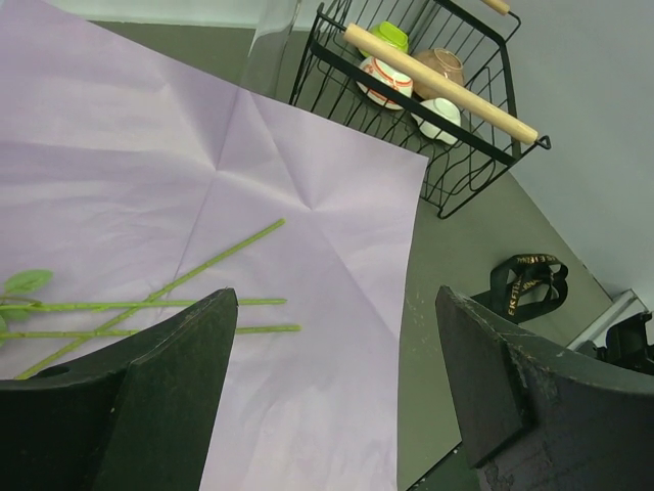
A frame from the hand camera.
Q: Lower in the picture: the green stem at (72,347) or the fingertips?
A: The green stem at (72,347)
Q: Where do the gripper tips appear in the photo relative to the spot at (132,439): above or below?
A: Above
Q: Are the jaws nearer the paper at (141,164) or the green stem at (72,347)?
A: The green stem
